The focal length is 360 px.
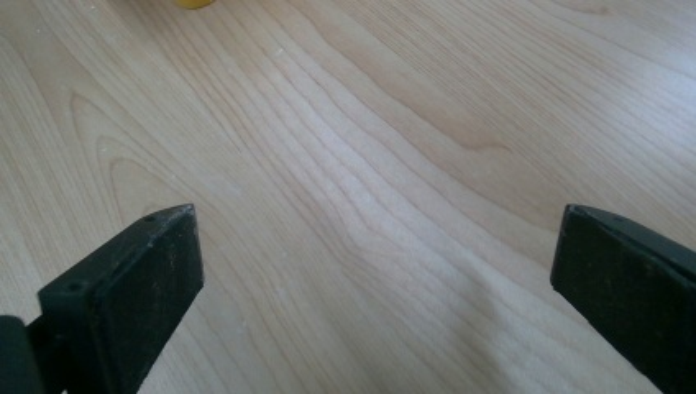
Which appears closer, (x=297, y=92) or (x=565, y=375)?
(x=565, y=375)

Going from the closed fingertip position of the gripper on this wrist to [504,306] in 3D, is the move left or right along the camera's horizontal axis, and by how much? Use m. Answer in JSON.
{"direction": "right", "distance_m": 0.046}

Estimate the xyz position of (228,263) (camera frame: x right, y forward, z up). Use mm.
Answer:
(-45, 136, -25)

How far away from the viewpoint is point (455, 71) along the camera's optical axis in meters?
0.164

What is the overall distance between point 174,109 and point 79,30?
0.265 feet

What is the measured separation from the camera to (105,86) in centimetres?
17.1

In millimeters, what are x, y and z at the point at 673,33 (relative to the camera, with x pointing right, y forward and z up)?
(151, 165, 76)

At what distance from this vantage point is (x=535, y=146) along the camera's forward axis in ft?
0.482

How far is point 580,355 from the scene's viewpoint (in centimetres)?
11.8

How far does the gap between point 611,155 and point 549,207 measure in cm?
3.7

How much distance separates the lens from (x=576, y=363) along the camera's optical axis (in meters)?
0.117

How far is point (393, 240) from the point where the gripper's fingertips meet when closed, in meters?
0.027

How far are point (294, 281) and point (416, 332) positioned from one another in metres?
0.047

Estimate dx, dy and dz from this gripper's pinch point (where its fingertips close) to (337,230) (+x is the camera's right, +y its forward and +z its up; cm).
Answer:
(-1.3, 2.6, -0.7)

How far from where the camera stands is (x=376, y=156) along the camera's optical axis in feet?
0.489

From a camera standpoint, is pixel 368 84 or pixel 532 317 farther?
pixel 368 84

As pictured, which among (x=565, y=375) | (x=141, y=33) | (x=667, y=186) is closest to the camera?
(x=565, y=375)

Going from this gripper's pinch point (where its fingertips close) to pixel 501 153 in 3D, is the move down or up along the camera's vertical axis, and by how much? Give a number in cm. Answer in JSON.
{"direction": "up", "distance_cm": 2.4}

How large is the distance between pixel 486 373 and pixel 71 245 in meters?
0.163

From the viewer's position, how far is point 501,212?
137 millimetres

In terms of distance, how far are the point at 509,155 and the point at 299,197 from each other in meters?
0.088

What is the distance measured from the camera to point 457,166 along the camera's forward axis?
5.73 inches

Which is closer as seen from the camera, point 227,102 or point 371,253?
point 371,253

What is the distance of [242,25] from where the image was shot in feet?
0.594

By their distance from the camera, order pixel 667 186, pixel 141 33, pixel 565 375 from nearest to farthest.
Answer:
pixel 565 375 → pixel 667 186 → pixel 141 33

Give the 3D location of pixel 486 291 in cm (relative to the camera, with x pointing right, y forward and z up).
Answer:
(5.0, 12.7, -3.4)
